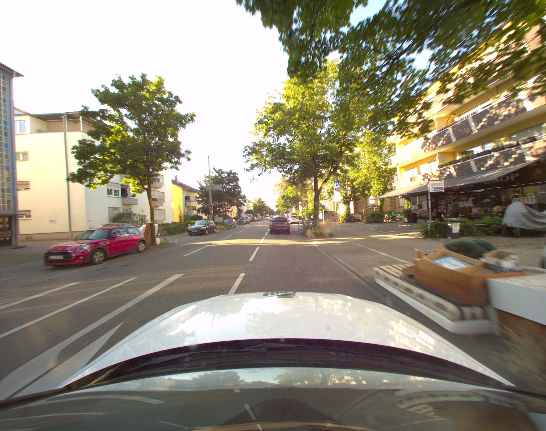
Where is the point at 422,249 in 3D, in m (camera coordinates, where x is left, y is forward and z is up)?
(-3.01, 4.22, -0.71)

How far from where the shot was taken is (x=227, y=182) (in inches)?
1199

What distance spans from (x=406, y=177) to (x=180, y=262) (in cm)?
2375

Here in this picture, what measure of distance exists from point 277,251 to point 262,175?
8411 millimetres

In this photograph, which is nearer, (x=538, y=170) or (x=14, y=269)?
(x=14, y=269)

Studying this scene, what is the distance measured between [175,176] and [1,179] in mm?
32651

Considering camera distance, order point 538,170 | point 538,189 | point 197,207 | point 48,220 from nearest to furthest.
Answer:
1. point 538,170
2. point 538,189
3. point 48,220
4. point 197,207

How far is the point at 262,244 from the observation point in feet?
35.5

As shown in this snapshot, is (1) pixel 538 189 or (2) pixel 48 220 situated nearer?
(1) pixel 538 189

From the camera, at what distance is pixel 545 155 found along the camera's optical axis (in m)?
9.67

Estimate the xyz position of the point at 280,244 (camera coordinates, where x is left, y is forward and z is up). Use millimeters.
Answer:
(-192, 10801, -1565)

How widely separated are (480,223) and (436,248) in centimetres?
877

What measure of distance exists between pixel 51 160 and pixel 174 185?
20600mm

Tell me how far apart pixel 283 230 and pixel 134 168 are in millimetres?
10368

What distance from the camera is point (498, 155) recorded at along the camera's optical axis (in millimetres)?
11663

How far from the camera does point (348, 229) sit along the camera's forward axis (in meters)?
16.9

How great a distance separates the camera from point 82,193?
65.0 ft

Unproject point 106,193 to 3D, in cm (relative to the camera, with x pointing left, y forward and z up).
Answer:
(1863, 2229, 225)

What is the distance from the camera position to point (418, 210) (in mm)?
22269

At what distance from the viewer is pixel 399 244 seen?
8786 mm

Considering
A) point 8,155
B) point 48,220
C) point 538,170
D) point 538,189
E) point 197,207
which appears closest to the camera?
point 538,170

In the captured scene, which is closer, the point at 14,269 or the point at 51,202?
the point at 14,269

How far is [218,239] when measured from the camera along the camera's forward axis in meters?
14.5
